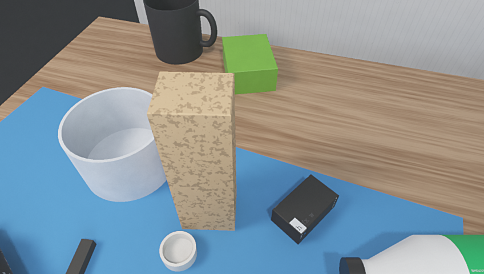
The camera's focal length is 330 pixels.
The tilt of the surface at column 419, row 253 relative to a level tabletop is 30°.
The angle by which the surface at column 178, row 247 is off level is 0°.
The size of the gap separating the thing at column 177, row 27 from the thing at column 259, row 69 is 0.9 cm.
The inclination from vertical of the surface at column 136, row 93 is 1°.
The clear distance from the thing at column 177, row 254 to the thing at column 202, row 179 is 0.8 cm.
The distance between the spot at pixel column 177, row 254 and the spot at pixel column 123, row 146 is 15.2 cm.
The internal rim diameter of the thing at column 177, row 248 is 2.9 cm.
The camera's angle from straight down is 41°.
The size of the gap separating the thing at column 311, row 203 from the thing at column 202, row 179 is 3.7 cm.
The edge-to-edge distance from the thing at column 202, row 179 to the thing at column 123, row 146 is 3.0 cm.
